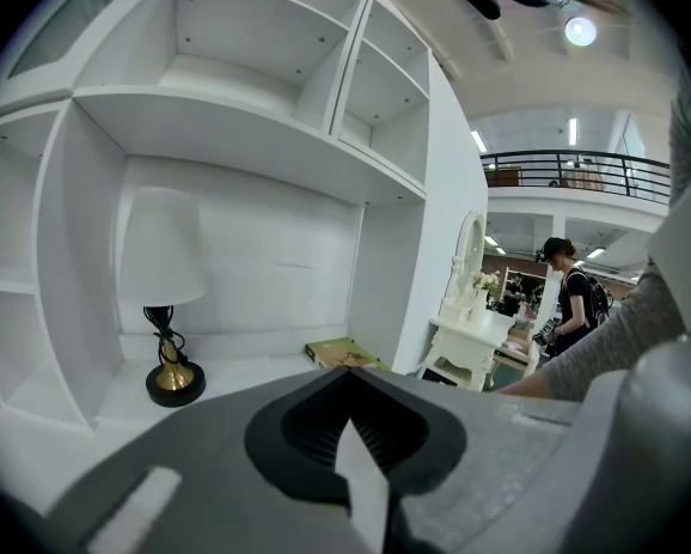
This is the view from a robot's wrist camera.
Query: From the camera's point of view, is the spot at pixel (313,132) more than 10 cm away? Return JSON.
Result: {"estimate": true}
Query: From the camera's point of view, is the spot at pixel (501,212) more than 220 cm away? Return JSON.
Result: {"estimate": true}
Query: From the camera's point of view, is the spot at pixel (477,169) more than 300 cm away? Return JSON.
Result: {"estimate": false}
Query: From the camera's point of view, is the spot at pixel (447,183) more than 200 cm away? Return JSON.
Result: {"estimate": false}
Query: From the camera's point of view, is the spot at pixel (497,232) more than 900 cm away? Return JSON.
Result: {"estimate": false}
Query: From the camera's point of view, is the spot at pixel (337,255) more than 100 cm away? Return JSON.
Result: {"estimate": false}
